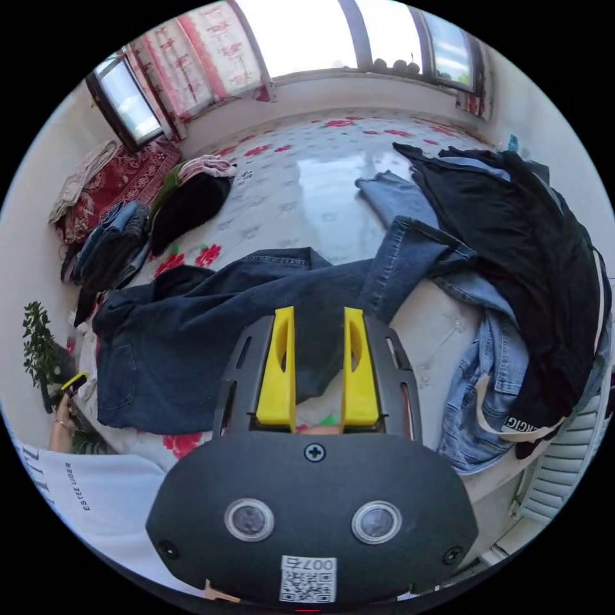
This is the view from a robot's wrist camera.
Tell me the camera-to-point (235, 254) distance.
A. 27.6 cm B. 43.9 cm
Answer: B.
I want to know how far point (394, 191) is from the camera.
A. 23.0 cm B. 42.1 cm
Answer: B.
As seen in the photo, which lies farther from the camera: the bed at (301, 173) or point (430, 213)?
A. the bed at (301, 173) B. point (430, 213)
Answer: A.
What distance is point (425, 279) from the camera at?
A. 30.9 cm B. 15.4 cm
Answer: A.
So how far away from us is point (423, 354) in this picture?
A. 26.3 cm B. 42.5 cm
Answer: A.
